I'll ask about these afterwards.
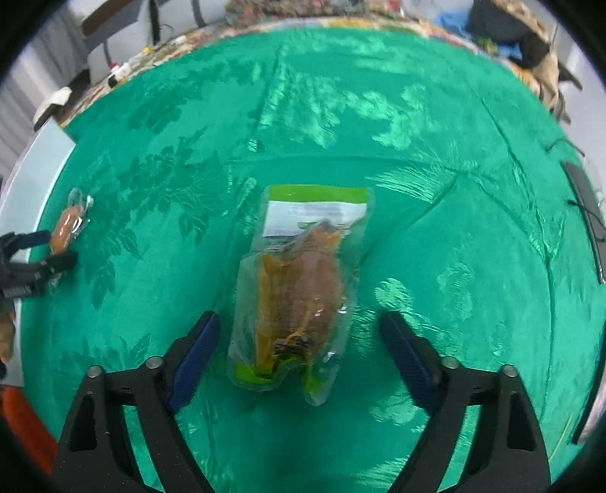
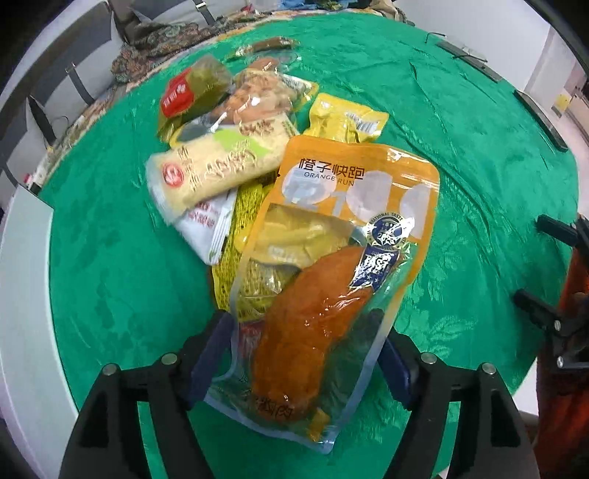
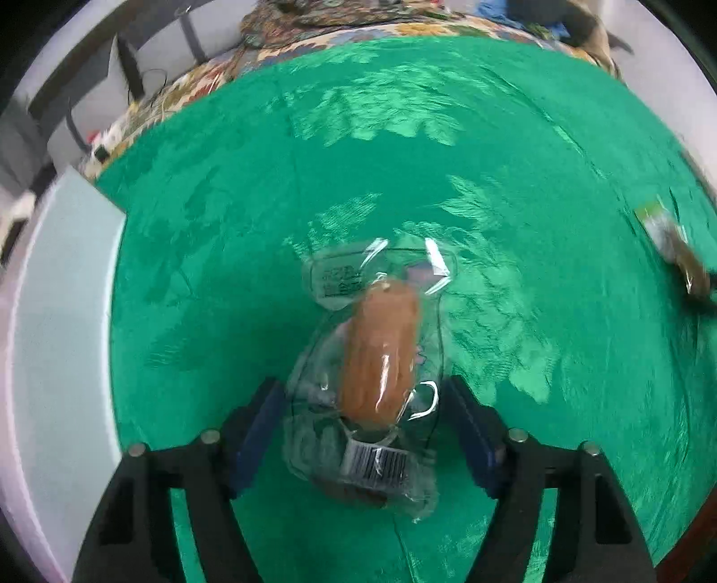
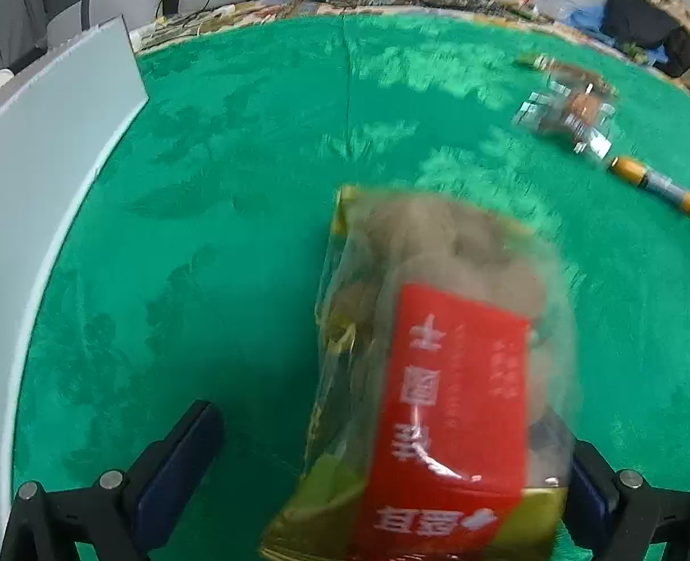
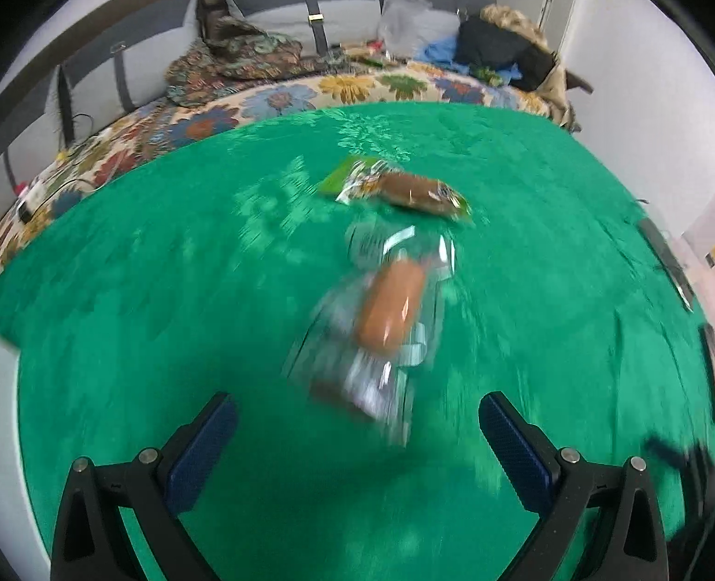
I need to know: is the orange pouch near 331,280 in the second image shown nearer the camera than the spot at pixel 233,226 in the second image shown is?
Yes
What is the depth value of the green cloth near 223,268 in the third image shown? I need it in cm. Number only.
15.9
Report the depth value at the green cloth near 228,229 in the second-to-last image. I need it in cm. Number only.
16.8
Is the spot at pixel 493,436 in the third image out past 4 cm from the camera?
Yes
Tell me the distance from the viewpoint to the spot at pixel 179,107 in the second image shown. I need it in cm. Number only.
14.2
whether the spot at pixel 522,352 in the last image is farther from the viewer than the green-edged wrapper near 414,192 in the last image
No
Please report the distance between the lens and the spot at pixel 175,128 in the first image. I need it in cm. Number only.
20.0
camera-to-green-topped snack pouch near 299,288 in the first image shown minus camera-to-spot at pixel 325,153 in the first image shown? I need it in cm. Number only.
-5.4
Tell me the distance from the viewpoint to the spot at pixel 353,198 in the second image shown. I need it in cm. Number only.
10.1
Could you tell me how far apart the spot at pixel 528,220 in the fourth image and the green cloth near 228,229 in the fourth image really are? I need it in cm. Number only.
15.4
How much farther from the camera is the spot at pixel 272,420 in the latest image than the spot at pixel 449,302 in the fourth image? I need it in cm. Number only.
6.2
